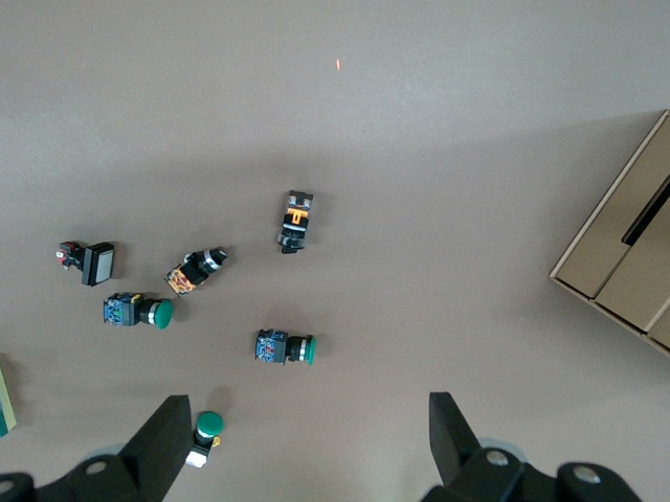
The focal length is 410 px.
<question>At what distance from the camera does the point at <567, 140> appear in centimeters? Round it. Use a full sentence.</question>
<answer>The picture puts the point at <567, 140> at a depth of 49 cm.</answer>
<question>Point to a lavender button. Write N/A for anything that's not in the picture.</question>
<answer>N/A</answer>
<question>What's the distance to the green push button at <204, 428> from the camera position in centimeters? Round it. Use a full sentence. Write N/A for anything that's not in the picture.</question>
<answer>From the lens, the green push button at <204, 428> is about 57 cm away.</answer>
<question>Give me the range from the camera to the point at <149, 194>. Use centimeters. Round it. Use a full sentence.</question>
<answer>From the lens, the point at <149, 194> is about 50 cm away.</answer>
